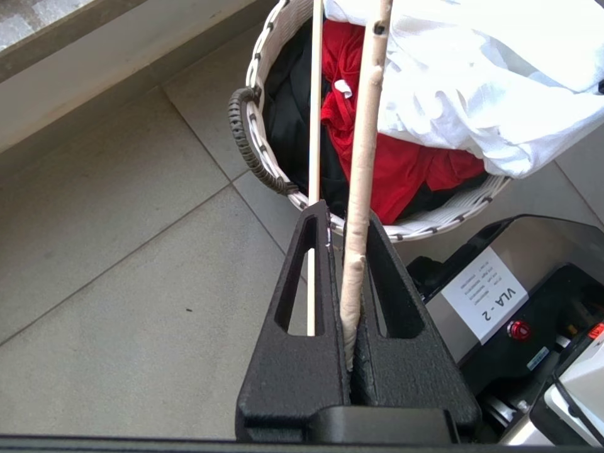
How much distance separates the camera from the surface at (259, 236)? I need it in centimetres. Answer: 78.6 cm from the camera.
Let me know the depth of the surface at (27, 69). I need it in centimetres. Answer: The camera is 54.2 cm from the surface at (27, 69).
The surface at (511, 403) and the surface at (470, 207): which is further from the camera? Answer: The surface at (511, 403) lies farther out.
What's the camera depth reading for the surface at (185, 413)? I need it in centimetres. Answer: Close to 73.4 cm.
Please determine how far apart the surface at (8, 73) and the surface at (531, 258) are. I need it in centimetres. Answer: 74.8 cm
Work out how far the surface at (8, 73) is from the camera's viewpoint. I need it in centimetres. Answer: I'd estimate 52.2 cm.
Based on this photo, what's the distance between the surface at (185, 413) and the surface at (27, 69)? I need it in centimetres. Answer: About 59.9 cm, straight-line.
